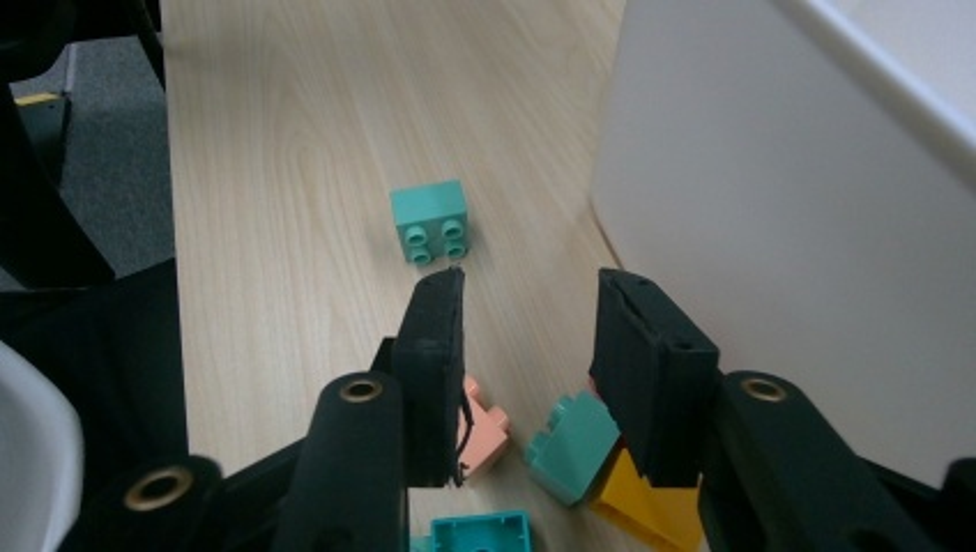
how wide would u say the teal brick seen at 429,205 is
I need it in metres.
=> 0.030m
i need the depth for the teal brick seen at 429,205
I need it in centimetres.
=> 21.7cm
